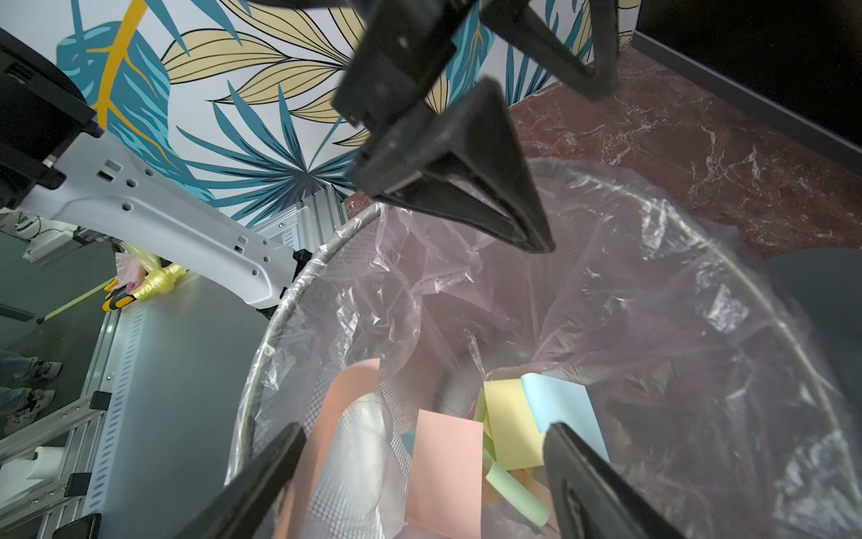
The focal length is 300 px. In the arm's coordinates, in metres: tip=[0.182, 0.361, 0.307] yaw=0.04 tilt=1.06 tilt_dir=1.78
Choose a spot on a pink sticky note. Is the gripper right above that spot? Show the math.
Pink sticky note: pixel (447, 466)
Where the gripper would land: (486, 458)
Error right in the picture ≈ -0.025 m
Error up in the picture ≈ -0.004 m
Picture right, in the arm's axes = (cos(yaw), sin(yaw)) = (cos(0.04), sin(0.04)) = (0.999, 0.040)
Picture up, in the arm's axes = (-sin(yaw), cos(yaw)) = (-0.040, 0.999)
Move = error right · picture right + error up · picture up = -0.025 · (0.999, 0.040) + (-0.004) · (-0.040, 0.999) = (-0.025, -0.005) m
Goal = tip + move = (0.182, 0.361) + (-0.025, -0.005) = (0.157, 0.356) m
Length of the move = √((-0.025)² + (-0.005)²) = 0.025 m
Lined up (within 0.02 m)? 0.025 ≥ 0.02, so no
